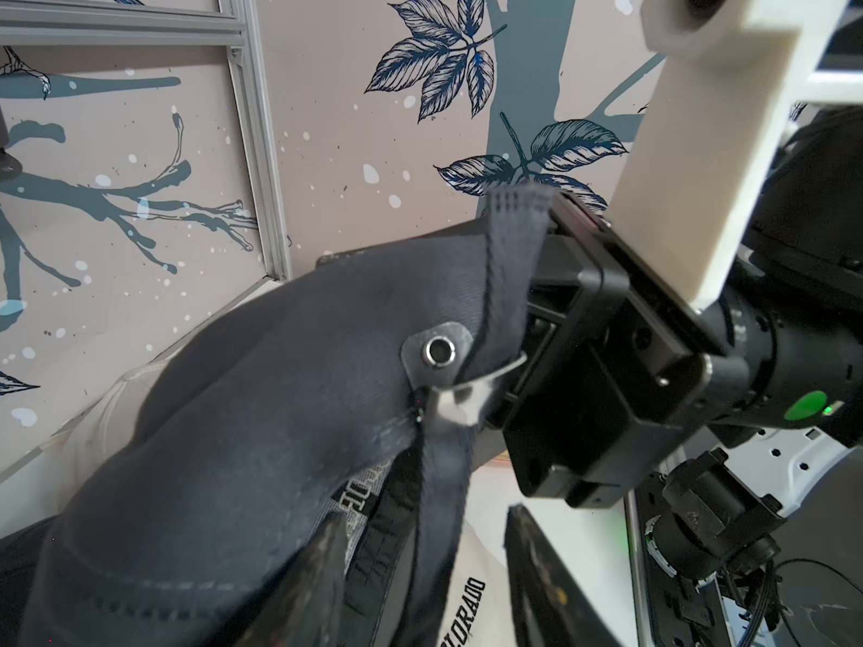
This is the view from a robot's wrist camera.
Pointing the TCP at the metal eyelet at column 439, row 352 means moving it in the image up.
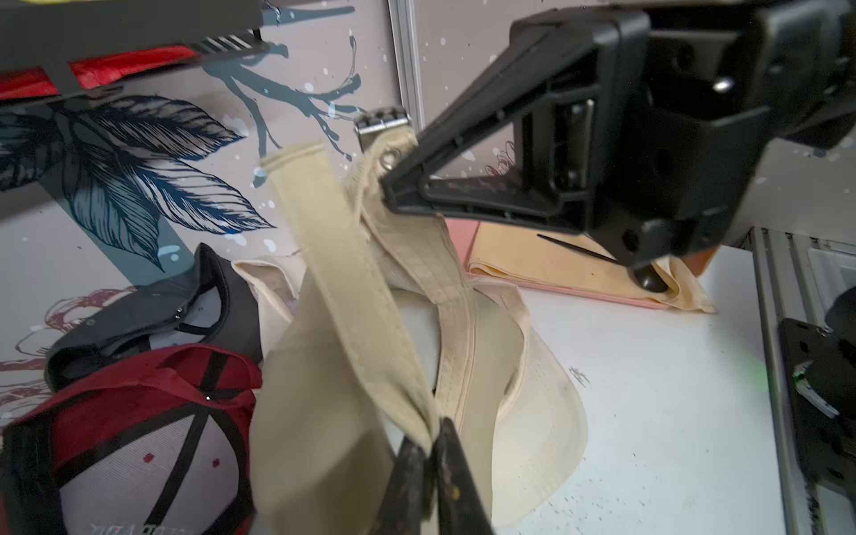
Pointing the TCP at the buckle at column 382, row 123 means moving it in the image up.
